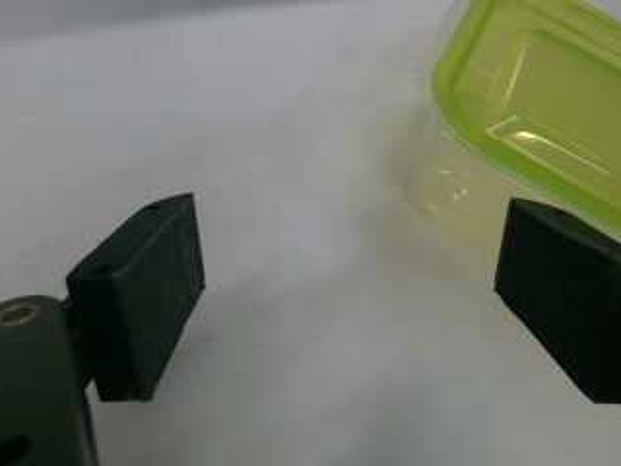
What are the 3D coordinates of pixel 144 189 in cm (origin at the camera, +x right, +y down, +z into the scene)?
(-5.3, -1.4, 13.7)

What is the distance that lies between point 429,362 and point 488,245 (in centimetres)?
5.3

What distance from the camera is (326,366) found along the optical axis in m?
0.122

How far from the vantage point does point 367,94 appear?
0.185 meters

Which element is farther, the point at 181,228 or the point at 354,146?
the point at 354,146

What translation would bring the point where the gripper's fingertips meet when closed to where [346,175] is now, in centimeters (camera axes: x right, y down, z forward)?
(0.6, -1.7, 5.1)

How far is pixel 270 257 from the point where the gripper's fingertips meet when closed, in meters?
0.036

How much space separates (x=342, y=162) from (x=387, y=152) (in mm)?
21

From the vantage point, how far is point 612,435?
130 millimetres

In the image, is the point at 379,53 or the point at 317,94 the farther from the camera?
the point at 379,53

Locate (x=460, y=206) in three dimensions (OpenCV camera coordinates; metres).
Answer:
(0.059, -0.010, 0.163)

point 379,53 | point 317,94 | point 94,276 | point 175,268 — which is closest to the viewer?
point 94,276

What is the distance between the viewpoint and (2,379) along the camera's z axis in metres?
0.056

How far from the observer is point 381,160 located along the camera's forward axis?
167 mm

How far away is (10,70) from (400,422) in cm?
17.2

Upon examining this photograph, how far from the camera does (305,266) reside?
0.136m

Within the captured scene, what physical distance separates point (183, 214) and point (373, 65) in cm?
13.9

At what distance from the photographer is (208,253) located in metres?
0.131

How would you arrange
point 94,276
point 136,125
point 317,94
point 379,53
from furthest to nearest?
point 379,53
point 317,94
point 136,125
point 94,276

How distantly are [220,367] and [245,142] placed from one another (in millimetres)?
81

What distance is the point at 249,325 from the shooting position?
4.82 inches

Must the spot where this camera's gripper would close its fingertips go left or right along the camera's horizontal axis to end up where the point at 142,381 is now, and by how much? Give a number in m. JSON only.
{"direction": "left", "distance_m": 0.037}

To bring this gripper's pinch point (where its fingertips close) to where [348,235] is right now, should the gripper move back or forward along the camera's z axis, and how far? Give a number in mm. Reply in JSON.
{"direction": "forward", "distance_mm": 38}

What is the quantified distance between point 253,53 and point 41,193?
0.101m

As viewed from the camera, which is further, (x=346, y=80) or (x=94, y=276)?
(x=346, y=80)

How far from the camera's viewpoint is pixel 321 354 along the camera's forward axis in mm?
123

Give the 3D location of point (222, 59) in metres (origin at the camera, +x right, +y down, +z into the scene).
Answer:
(-0.036, -0.072, 0.175)
